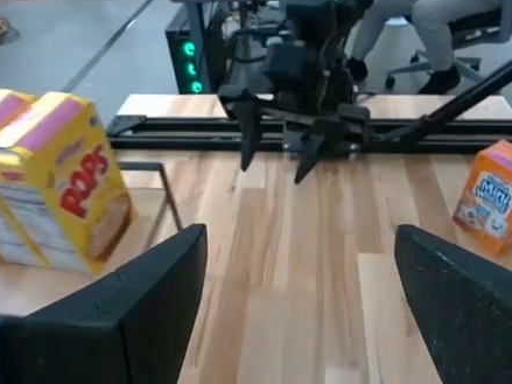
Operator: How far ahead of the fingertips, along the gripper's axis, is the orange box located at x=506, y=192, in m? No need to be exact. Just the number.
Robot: 0.30
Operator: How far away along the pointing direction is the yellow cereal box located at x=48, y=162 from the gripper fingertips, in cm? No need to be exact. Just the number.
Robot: 13
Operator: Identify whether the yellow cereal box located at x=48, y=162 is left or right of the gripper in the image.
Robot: left
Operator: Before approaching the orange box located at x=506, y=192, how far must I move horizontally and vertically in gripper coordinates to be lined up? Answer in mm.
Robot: right 257, down 107
